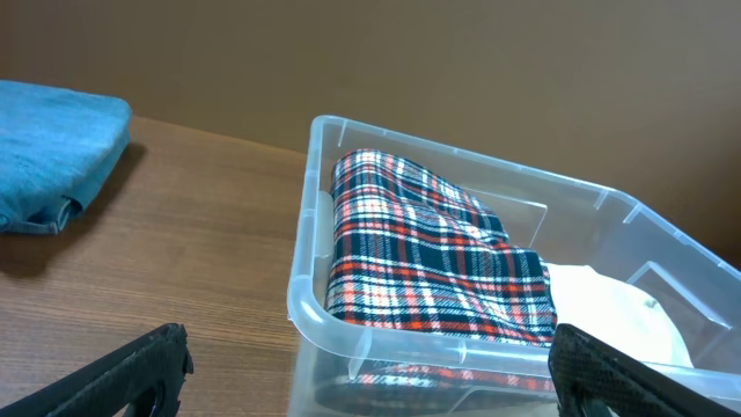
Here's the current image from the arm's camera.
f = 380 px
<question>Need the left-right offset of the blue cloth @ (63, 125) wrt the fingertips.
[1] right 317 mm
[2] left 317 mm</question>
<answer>2</answer>
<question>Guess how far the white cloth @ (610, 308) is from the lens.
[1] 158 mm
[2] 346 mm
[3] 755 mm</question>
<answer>2</answer>
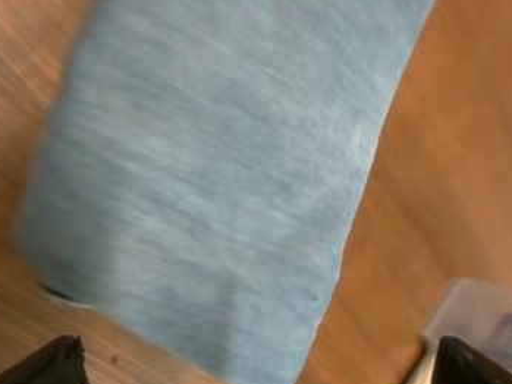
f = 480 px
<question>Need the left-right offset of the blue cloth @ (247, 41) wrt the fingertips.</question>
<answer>left 6 mm</answer>
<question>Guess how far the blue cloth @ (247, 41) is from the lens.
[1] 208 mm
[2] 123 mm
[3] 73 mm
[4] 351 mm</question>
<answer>1</answer>
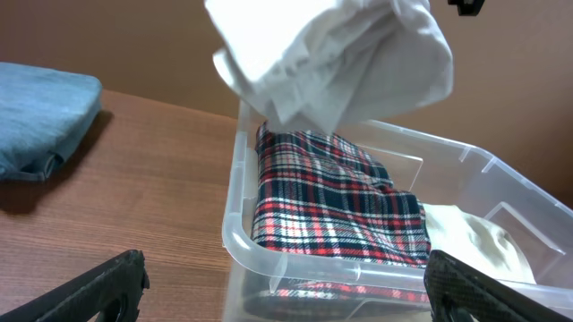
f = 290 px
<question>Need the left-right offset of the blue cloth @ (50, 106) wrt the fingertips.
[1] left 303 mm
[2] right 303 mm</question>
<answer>1</answer>
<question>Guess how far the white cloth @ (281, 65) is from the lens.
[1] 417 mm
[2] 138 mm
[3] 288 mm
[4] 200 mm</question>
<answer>4</answer>
